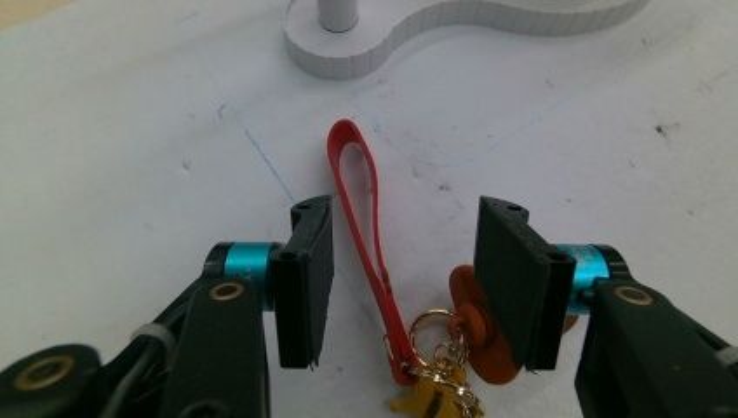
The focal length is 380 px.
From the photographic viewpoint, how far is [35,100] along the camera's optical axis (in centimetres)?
18.9

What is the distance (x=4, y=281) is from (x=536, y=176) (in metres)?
0.234

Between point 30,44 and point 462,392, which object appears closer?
point 462,392

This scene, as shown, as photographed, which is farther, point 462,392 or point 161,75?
point 161,75

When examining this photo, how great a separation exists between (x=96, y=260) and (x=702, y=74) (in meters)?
0.309

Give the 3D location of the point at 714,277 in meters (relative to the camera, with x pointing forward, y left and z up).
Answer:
(0.158, -0.146, -0.029)

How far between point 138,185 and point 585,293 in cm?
18.0

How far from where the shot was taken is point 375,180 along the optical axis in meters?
0.162

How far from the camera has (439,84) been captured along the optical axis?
7.63 inches

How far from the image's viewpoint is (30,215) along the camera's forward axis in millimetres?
166

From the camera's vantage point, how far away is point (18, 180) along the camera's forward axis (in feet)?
0.567

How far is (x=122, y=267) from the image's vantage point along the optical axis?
0.158m

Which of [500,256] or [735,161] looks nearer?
[500,256]

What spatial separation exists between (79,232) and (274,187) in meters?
0.086

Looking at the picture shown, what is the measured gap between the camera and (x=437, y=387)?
0.427 feet

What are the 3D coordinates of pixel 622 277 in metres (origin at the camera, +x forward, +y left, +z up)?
(0.078, -0.053, -0.014)

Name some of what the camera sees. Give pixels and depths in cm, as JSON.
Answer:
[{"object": "orange charm", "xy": [474, 335], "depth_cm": 12.7}]

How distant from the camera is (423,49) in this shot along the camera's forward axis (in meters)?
0.202
